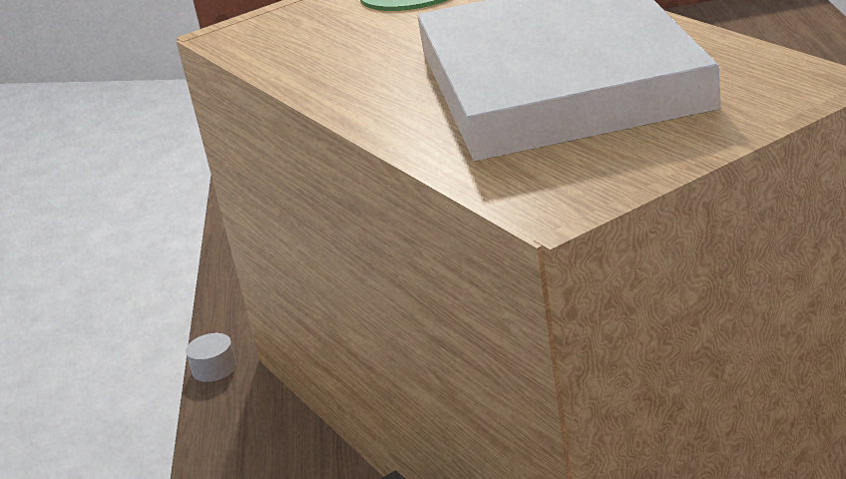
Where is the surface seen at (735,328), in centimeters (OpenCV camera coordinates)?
(19.7, 5.6, 83.2)

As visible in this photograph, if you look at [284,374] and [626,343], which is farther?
[284,374]

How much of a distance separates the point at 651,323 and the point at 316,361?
16.35 inches

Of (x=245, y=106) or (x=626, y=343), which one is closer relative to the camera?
(x=626, y=343)

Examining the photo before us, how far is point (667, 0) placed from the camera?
191.3 cm

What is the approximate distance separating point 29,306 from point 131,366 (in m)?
0.410

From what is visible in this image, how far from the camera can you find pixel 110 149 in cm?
359.7

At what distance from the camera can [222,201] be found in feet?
3.872

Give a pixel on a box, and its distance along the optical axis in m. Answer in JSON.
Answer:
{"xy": [563, 70], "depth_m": 0.854}

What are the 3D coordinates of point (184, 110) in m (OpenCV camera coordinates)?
(-0.679, -0.367, 3.758)

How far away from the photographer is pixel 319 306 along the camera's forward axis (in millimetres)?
1069

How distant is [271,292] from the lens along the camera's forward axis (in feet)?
3.815

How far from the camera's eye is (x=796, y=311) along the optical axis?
0.860 metres

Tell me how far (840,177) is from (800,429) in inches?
7.25

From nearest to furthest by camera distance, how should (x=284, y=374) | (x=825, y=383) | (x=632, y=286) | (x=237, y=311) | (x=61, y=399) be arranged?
(x=632, y=286)
(x=825, y=383)
(x=284, y=374)
(x=237, y=311)
(x=61, y=399)

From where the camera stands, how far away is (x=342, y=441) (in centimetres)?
114.9

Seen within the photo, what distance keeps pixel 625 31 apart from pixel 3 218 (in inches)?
106.46

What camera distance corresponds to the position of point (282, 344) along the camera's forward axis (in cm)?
119.5
